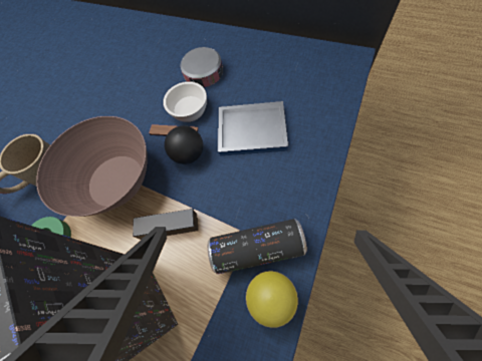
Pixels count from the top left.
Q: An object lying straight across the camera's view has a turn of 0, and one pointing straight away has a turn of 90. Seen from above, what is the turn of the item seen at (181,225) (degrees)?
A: 8 degrees.
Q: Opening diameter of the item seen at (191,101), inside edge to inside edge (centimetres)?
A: 7.6 cm.
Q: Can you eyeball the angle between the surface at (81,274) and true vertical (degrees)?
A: 0 degrees.
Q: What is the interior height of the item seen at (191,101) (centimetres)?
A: 2.7 cm.
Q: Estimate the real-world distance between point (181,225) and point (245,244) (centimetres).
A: 10.9 cm.
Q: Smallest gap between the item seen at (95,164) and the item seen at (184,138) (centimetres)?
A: 2.9 cm.
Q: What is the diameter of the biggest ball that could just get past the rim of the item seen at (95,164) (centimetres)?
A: 17.5 cm.
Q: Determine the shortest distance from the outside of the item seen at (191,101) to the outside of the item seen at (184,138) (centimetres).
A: 3.1 cm.
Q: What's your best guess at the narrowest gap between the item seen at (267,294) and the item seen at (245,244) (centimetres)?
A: 1.1 cm.
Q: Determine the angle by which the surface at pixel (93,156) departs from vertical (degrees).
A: 33 degrees.
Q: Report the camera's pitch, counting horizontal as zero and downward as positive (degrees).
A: 65 degrees.
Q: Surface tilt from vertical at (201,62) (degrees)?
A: 90 degrees.
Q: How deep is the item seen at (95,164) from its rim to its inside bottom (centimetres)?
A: 7.1 cm.
